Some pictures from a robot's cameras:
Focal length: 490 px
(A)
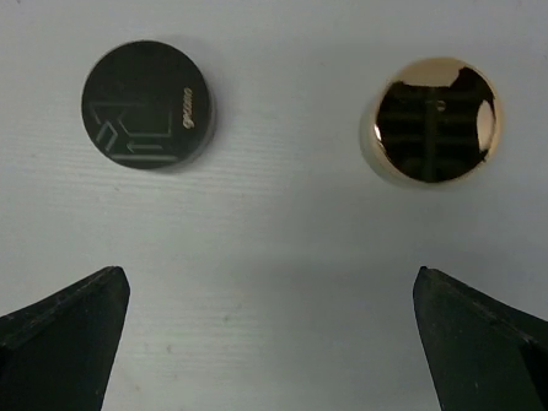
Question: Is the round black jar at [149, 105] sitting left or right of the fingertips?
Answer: left

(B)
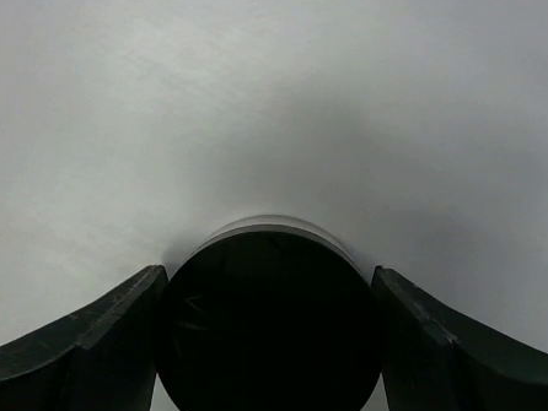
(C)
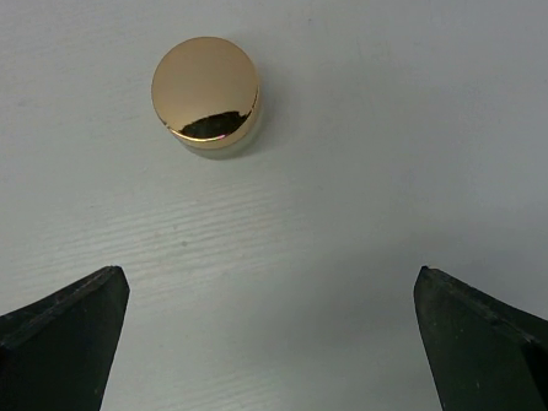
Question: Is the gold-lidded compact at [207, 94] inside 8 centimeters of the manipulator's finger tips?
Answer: nope

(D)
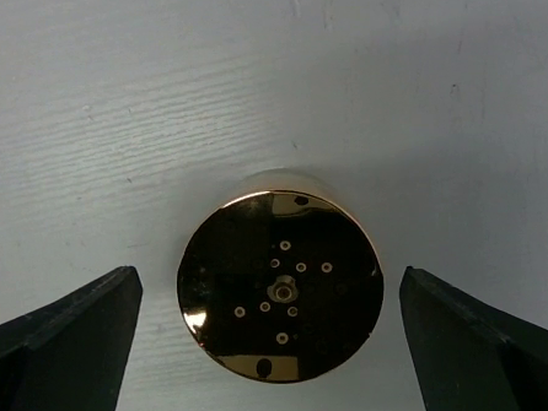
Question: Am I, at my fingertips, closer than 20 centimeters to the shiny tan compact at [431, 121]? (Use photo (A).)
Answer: yep

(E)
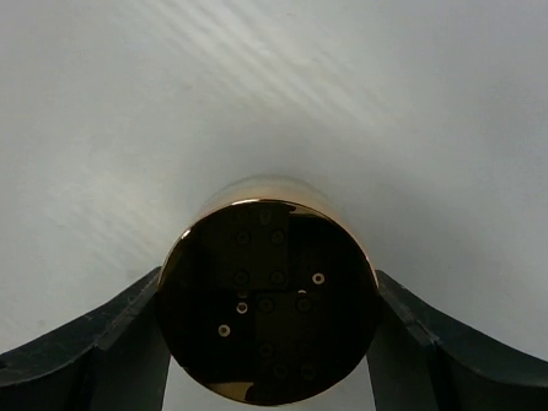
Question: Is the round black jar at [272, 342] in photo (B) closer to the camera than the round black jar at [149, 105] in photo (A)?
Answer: yep

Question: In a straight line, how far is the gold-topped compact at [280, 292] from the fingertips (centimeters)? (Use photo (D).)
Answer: 2.2

